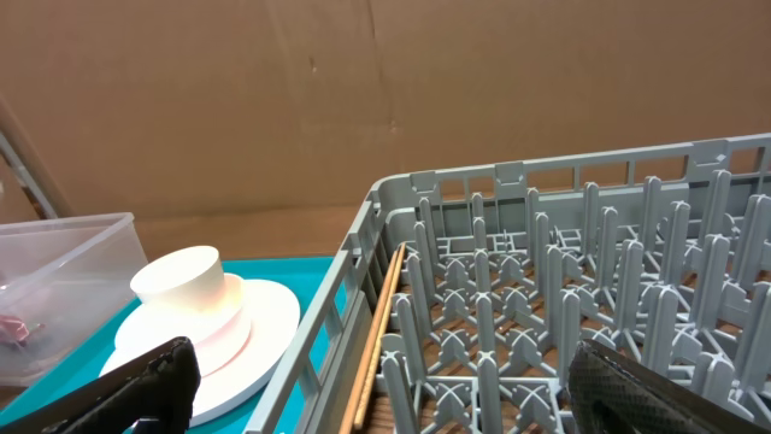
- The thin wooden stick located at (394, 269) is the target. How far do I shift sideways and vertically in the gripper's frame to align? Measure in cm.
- 1.1 centimeters right, then 15.8 centimeters down.
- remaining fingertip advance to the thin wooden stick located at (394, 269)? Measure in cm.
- 29.0 centimeters.
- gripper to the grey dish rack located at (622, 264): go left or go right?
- Right.
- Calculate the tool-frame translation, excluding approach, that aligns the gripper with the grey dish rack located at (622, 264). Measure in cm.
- 17.5 centimeters right, then 8.0 centimeters down.
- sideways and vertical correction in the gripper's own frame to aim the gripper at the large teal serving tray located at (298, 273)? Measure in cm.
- 10.8 centimeters left, then 19.9 centimeters down.
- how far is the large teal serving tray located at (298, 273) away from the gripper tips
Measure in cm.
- 41.2 centimeters.
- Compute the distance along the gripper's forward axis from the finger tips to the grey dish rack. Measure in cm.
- 17.4 centimeters.
